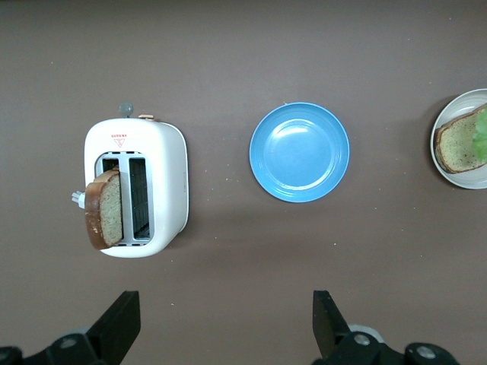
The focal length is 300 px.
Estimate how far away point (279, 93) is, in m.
0.59
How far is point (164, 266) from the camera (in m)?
0.64
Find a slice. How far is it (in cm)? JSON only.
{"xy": [102, 195], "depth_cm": 39.6}
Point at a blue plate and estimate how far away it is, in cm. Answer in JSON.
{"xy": [300, 147], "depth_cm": 59.9}
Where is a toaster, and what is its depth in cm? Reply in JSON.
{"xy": [146, 147], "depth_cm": 44.7}
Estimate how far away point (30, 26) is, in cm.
57.7
